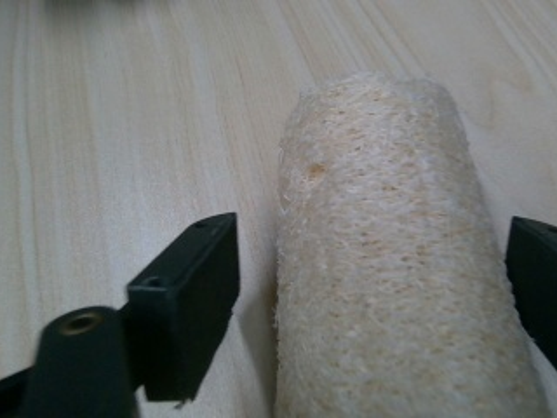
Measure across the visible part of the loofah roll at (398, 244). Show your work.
Physical span ≈ 4.4 cm
Edges: (278, 244), (496, 245)
Span in the image = √((496 - 278)² + (245 - 244)²) = 218 px
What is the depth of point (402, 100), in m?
0.078
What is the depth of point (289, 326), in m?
0.071
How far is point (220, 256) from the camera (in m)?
0.079
